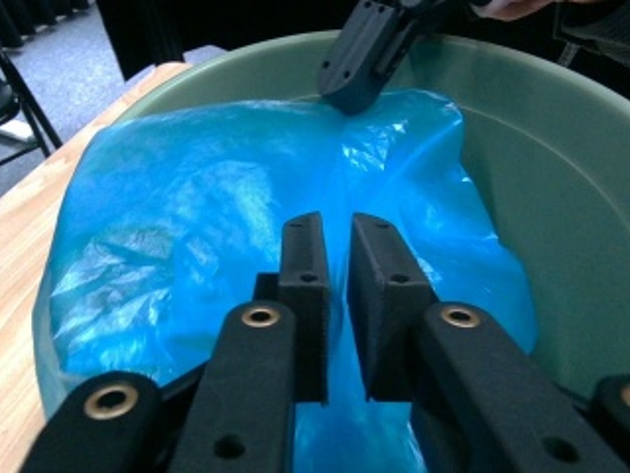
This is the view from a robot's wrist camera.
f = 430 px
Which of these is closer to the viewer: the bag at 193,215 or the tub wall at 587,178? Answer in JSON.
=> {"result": "bag"}
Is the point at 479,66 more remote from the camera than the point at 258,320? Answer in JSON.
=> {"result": true}
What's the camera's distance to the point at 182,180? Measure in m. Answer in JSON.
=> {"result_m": 0.126}
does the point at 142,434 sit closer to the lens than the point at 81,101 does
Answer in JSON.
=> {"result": true}
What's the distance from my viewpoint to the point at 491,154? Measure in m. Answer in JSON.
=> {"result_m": 0.223}
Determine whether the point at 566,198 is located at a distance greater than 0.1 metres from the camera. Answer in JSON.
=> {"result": true}
